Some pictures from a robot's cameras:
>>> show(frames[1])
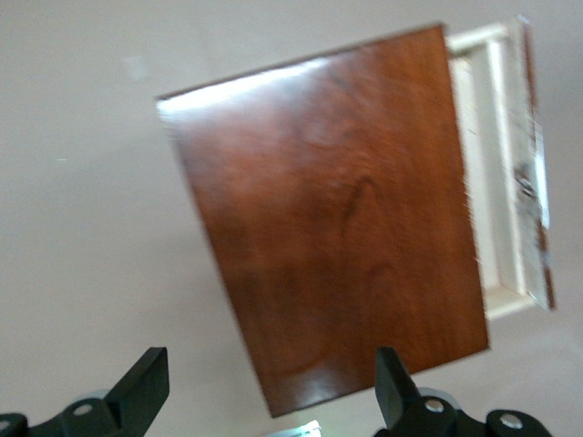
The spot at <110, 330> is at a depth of 0.54 m.
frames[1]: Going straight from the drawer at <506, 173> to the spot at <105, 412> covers 0.44 m.
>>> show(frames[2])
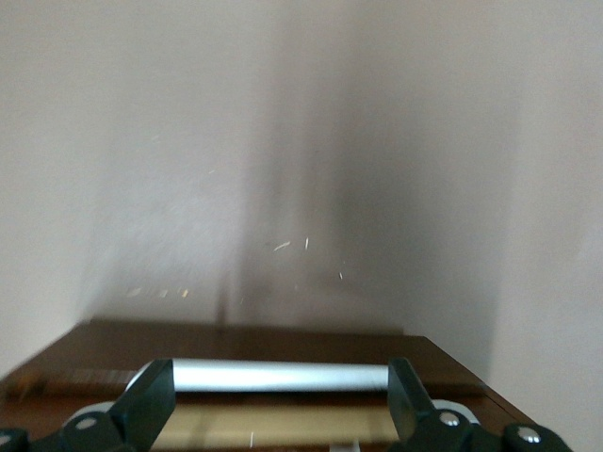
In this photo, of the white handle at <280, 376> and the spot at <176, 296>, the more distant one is the spot at <176, 296>.
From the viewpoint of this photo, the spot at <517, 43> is 0.36 m away.
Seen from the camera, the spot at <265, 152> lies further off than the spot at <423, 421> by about 0.22 m.
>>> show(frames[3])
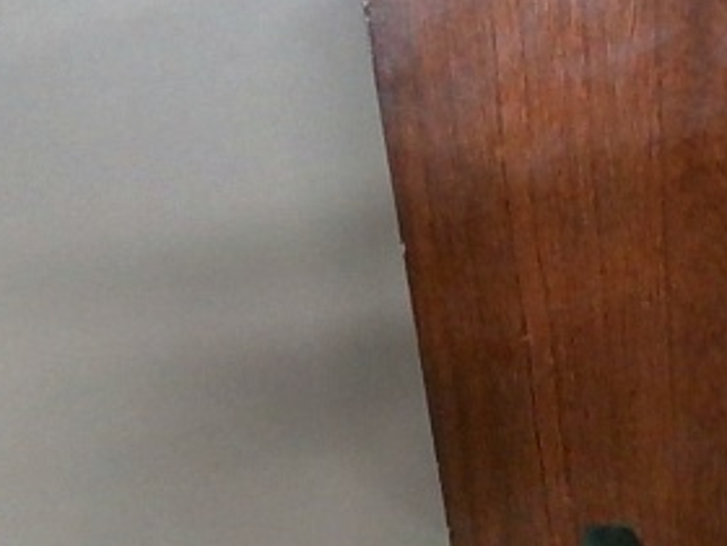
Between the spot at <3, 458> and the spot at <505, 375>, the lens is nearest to the spot at <505, 375>.
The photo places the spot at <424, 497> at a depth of 0.58 m.
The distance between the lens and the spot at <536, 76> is 0.32 m.
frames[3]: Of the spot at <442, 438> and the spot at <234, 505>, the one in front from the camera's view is the spot at <442, 438>.
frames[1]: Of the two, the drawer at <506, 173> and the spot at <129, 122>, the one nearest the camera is the drawer at <506, 173>.
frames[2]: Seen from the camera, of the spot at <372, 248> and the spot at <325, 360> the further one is the spot at <372, 248>.
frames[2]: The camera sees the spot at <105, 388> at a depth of 0.20 m.
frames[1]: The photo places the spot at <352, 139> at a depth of 0.32 m.
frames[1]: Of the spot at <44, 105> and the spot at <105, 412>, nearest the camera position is the spot at <105, 412>.
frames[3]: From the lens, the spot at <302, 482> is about 0.58 m away.
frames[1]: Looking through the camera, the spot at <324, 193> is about 0.32 m away.
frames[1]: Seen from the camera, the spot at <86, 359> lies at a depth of 0.55 m.
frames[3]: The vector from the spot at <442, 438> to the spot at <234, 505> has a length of 0.26 m.
